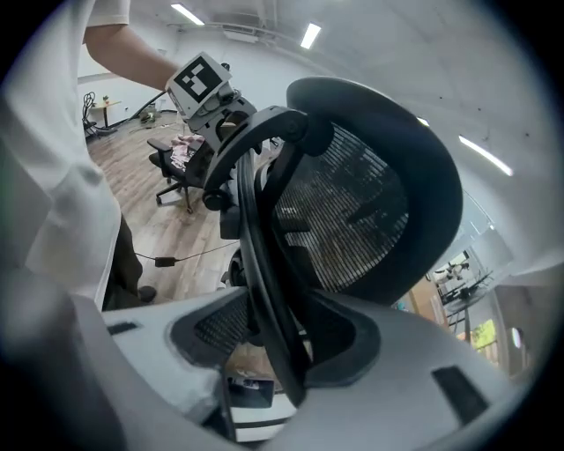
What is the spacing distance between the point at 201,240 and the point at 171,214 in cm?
40.5

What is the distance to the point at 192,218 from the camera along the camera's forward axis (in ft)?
3.706

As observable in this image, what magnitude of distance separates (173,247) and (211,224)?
410 millimetres

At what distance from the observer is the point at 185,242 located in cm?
97.2

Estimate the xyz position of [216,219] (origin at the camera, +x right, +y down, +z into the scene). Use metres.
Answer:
(-0.610, -0.050, 1.241)

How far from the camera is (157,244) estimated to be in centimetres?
84.2

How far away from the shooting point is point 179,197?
1176 mm

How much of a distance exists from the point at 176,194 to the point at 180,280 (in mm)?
898

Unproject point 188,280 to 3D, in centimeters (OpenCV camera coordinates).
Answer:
(-66.2, 41.0, 82.6)

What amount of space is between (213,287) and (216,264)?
0.186 meters

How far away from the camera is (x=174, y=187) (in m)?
1.089

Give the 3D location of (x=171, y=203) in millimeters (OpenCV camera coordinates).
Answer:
(-1052, -206, 1095)

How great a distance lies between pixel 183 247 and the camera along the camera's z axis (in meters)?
0.946

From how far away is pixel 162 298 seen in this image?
0.667 m

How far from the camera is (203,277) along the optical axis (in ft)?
2.930

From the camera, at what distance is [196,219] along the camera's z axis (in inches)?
44.95
